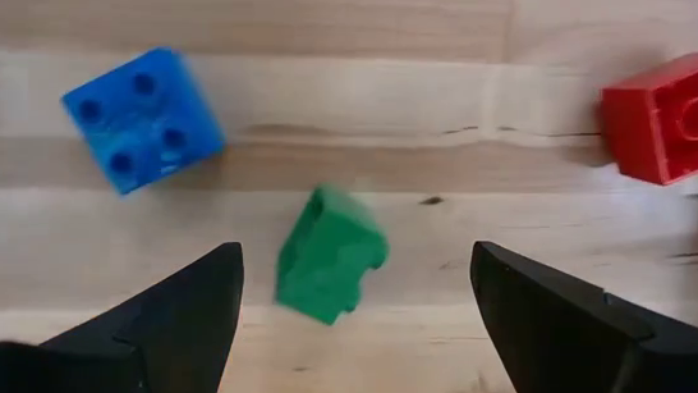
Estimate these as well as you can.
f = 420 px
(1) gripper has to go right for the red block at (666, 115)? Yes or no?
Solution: Yes.
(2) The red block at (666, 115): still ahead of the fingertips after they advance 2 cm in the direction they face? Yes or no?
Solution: Yes.
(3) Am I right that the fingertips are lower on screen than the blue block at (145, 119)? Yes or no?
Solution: Yes.
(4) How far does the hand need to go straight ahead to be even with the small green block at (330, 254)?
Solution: 0.7 cm.
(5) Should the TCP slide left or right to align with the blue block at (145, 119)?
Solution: Left.
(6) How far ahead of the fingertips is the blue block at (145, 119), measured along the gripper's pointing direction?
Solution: 1.7 cm.
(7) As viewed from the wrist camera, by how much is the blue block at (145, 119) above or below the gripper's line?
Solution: 3.4 cm up.
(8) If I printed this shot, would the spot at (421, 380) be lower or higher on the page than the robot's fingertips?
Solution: Lower.
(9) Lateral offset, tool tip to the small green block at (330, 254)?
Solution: 0.8 cm to the left.
